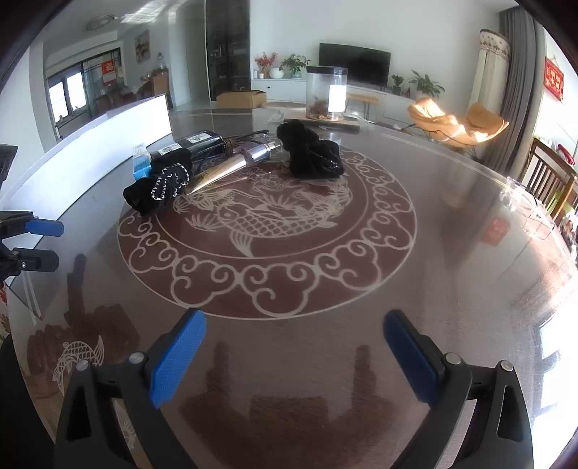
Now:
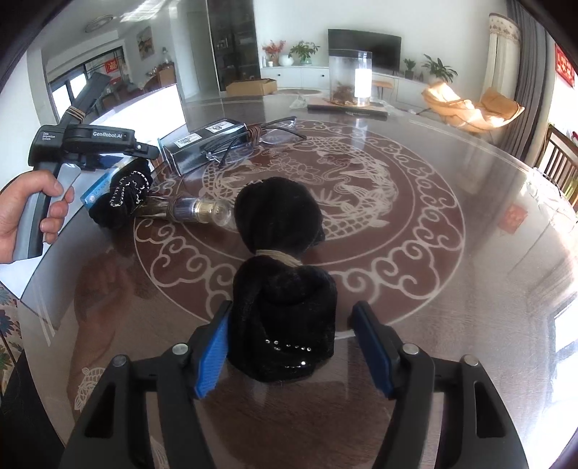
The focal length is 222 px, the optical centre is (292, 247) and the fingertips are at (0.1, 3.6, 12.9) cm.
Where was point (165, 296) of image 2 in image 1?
[139, 281]
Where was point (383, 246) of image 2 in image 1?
[329, 244]
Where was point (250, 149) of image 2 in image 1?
[224, 159]
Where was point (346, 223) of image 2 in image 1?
[297, 224]
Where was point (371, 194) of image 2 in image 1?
[325, 200]
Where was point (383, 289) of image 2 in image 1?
[322, 279]
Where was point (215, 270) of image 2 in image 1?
[181, 259]
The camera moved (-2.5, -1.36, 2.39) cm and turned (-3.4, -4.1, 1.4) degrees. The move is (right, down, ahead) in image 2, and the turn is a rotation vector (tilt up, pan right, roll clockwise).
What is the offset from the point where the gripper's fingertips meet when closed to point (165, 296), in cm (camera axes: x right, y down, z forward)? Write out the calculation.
Match in image 1: (139, 281)
Lens distortion: large, but it has little effect on this depth
Corrected for the turn = (139, 281) rotated by (3.4, 4.1, -1.4) degrees = (163, 270)
Shift in y = 270 - 296 = -26 px
Pixels from centre = 270 - 247 = 23 px
Depth = (focal length × move down - pixels from centre × move ahead) / shift = (222 × (-1.36) - 23 × 2.39) / (-26) = (-301.92 - 54.97) / (-26) = -356.89 / (-26) = 13.7 cm
Right of the camera ≈ -9.1 cm
Down from the camera ≈ 3.5 cm
Offset = (right, down, depth) - fingertips = (-9.1, 3.5, 13.7) - (0.1, 3.6, 12.9) = (-9.2, -0.1, 0.8) cm
Between the fingers? no
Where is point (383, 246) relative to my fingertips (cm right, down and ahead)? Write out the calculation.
Match in image 1: (329, 244)
Lens distortion: too large to triangulate
Depth by eye ≈ 15.5 cm
Right of the camera ≈ 6.7 cm
Down from the camera ≈ 0.0 cm
Offset = (right, down, depth) - fingertips = (6.7, 0.0, 15.5) - (0.1, 3.6, 12.9) = (6.6, -3.6, 2.6) cm
Between the fingers? no
